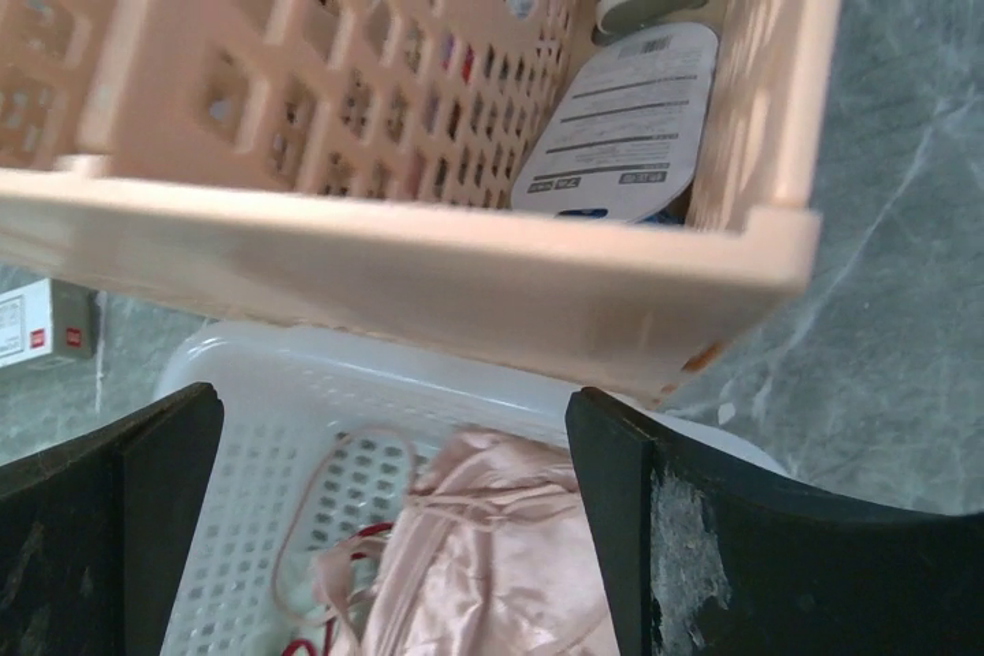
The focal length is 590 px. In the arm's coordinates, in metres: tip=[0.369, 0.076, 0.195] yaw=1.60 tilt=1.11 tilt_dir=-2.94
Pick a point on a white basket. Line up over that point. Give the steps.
White basket: at (309, 383)
Going straight down, the gripper lands at: (482, 418)
Error right in the image ≈ -0.091 m
Error up in the image ≈ 0.020 m
Image right, in the arm's axes = (cos(yaw), sin(yaw)) = (cos(1.60), sin(1.60)) = (-0.029, 1.000)
Image up, in the arm's axes = (-sin(yaw), cos(yaw)) = (-1.000, -0.029)
Move = error right · image right + error up · image up = -0.091 · (-0.029, 1.000) + 0.020 · (-1.000, -0.029) = (-0.017, -0.092) m
Target = tip + move = (0.369, 0.076) + (-0.017, -0.092) = (0.352, -0.016) m
Distance to move = √((-0.017)² + (-0.092)²) = 0.094 m
Lined up before the move (within 0.02 m)? 0.094 ≥ 0.02, so no
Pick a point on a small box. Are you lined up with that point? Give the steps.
Small box: at (19, 331)
Going straight down, the gripper lands at: (482, 418)
Error right in the image ≈ -0.338 m
Error up in the image ≈ 0.067 m
Image right, in the arm's axes = (cos(yaw), sin(yaw)) = (cos(1.60), sin(1.60)) = (-0.029, 1.000)
Image up, in the arm's axes = (-sin(yaw), cos(yaw)) = (-1.000, -0.029)
Move = error right · image right + error up · image up = -0.338 · (-0.029, 1.000) + 0.067 · (-1.000, -0.029) = (-0.057, -0.340) m
Target = tip + move = (0.369, 0.076) + (-0.057, -0.340) = (0.312, -0.264) m
Distance to move = √((-0.057)² + (-0.340)²) = 0.345 m
Lined up (within 0.02 m)? 0.345 ≥ 0.02, so no
